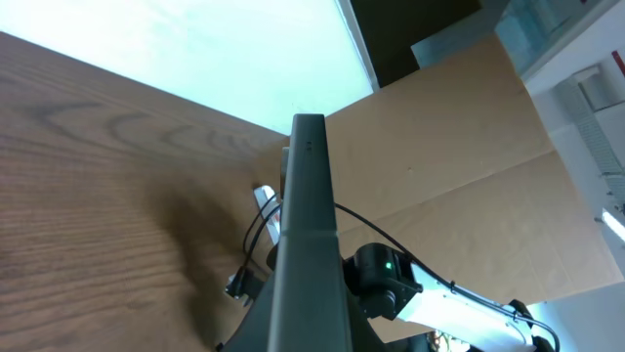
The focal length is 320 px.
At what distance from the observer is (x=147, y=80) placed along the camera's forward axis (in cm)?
55.5

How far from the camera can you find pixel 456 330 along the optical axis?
1.231 ft

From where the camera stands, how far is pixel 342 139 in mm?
1122

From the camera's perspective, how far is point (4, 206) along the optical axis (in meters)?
0.30

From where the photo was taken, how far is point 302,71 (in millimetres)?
760

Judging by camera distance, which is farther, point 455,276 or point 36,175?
point 455,276

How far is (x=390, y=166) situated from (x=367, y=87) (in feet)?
0.89

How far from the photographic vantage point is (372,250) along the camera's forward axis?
1.319 feet

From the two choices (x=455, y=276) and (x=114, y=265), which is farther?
(x=455, y=276)

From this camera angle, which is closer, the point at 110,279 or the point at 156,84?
the point at 110,279

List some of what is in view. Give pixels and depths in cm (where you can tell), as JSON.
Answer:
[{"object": "cardboard panel", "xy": [469, 166], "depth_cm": 99.0}, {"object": "phone", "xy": [310, 225]}]

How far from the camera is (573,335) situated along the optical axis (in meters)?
2.78

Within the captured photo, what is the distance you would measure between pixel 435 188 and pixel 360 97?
1.291 ft

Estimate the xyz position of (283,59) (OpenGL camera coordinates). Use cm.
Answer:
(-6.7, 24.9, -67.3)

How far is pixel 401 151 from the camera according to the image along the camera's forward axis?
1.05 metres

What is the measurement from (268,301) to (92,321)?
35.7 cm

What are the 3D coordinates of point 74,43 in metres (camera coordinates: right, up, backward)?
(-0.320, 0.177, -0.418)

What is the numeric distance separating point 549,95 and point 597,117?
462mm
